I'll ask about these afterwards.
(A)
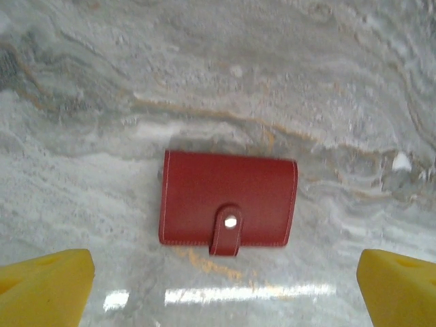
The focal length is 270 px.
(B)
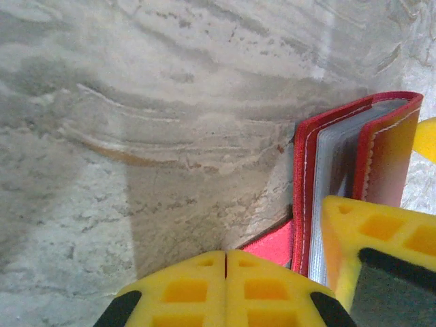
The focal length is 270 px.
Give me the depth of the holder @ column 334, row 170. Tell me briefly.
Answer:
Maybe 9.8 centimetres.
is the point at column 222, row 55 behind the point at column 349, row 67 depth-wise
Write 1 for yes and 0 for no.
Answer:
0
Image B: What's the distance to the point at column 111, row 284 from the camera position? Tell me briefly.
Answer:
Approximately 6.9 centimetres.
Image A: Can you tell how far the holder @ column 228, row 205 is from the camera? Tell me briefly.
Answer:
About 20.5 centimetres from the camera.
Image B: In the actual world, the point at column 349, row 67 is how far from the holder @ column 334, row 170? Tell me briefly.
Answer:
4.7 centimetres or so.
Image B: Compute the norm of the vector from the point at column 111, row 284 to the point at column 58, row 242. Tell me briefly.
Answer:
Close to 1.9 centimetres.
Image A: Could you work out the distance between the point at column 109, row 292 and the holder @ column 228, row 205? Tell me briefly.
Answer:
approx 11.9 centimetres
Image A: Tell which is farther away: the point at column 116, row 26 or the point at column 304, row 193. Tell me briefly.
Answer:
The more distant is the point at column 304, row 193.
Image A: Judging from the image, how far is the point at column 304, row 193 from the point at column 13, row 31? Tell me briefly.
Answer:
About 26.1 centimetres apart.
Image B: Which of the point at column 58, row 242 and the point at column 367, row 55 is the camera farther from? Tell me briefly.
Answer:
That would be the point at column 367, row 55.
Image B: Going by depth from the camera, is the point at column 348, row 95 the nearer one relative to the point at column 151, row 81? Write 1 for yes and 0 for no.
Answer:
0
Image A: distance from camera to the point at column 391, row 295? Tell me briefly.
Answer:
7.6 centimetres from the camera.
